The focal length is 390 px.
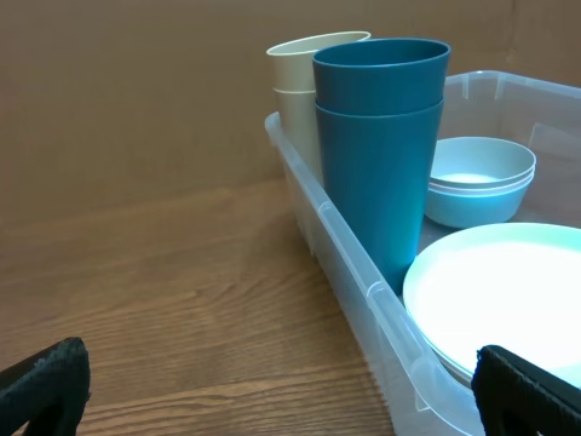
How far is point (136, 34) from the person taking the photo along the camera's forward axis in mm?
503

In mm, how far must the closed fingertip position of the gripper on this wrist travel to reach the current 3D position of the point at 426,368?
65

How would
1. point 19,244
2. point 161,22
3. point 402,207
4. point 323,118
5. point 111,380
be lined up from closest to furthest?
point 323,118
point 402,207
point 111,380
point 161,22
point 19,244

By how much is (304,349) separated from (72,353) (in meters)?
0.25

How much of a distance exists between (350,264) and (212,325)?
202 mm

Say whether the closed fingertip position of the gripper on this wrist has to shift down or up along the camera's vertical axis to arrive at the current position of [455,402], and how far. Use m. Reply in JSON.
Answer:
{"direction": "down", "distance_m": 0.025}

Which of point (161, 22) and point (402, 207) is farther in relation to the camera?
point (161, 22)

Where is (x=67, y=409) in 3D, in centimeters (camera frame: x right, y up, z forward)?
(-4.9, -4.2, 8.5)

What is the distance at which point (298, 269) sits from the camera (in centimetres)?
40.8

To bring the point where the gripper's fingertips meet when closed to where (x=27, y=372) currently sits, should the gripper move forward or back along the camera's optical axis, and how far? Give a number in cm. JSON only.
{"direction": "back", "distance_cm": 2.2}

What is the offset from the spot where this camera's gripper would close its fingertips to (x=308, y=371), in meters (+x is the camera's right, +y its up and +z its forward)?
(0.015, -0.081, 0.200)

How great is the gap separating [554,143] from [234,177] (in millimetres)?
417

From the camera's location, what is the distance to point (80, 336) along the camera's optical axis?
36.7 centimetres

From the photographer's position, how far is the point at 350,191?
0.936ft

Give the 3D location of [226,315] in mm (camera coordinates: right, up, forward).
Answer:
(-59, -90, 363)

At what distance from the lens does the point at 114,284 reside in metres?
0.43

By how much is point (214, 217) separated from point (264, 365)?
0.27 meters

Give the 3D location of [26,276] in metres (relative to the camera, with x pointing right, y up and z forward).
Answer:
(-0.326, -0.072, 0.475)

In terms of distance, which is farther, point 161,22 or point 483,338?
point 161,22

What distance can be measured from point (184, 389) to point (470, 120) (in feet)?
1.38

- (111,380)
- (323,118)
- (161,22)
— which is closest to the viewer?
(323,118)

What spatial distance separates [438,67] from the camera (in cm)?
23.5

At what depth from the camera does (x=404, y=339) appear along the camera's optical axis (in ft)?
0.48

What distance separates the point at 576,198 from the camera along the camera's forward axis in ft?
1.26

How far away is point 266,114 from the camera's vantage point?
22.55 inches

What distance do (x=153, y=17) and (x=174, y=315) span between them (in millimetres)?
374

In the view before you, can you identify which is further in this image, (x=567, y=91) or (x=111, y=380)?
(x=567, y=91)
